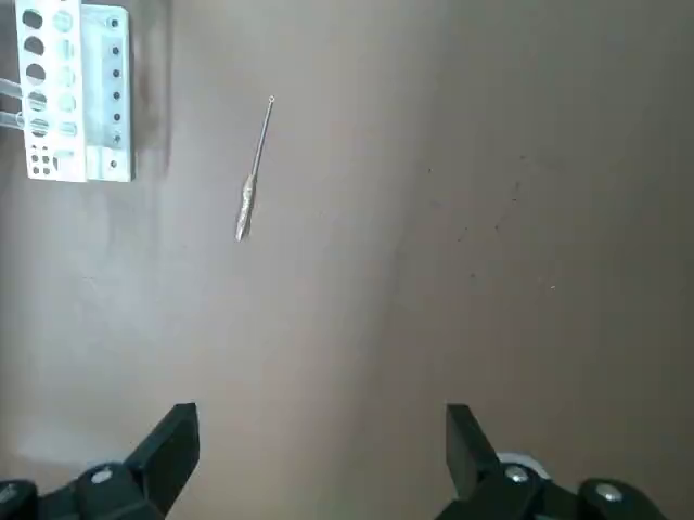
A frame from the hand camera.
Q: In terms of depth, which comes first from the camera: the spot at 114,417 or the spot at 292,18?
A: the spot at 292,18
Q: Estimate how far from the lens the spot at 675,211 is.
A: 0.552 metres
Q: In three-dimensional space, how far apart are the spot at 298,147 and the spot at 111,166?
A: 0.253 metres
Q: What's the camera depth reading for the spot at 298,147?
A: 0.560 metres
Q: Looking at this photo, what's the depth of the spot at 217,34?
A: 0.539 metres
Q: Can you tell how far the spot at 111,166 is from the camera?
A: 0.560 metres
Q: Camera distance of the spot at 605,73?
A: 0.526 metres
